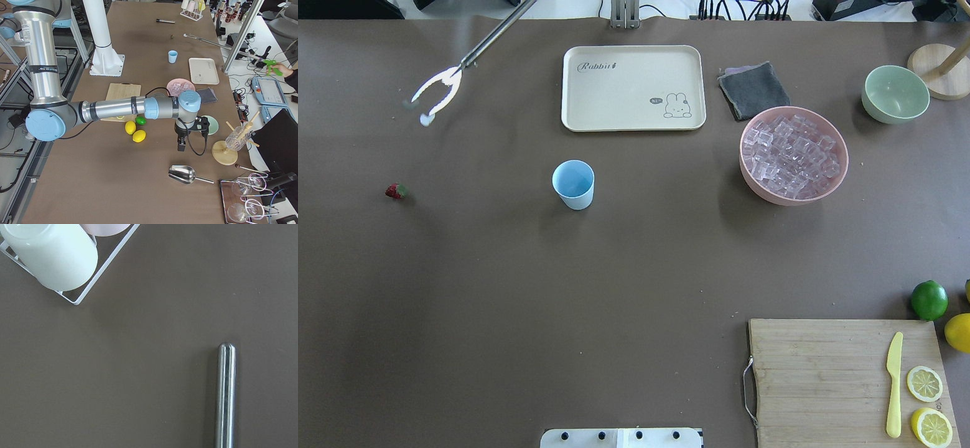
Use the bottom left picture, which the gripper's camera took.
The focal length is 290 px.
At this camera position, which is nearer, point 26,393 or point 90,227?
point 90,227

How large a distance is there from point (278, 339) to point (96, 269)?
0.893 feet

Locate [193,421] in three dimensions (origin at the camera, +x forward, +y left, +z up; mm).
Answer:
(391, -59, -114)

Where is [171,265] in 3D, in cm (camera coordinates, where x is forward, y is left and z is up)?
(41.4, -3.3, 10.0)

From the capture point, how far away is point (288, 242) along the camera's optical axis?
415 millimetres

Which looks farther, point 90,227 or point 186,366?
point 186,366

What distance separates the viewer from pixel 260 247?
1.360 feet

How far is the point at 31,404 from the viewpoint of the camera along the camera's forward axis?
15.64 inches

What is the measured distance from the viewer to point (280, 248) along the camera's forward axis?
41.4cm

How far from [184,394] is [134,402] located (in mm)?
68

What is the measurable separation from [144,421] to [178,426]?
4.6 cm

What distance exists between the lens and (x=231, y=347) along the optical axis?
1.261ft

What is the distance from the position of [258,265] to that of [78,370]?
29.3cm

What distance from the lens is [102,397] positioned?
1.301ft

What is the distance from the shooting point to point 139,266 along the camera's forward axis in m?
0.415

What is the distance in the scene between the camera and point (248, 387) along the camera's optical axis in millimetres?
394

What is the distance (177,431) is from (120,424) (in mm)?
76

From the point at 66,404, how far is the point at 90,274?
182mm

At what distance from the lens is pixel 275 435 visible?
38.7cm

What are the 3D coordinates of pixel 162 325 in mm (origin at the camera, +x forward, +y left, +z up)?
(405, -19, 15)

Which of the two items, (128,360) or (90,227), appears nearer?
(90,227)
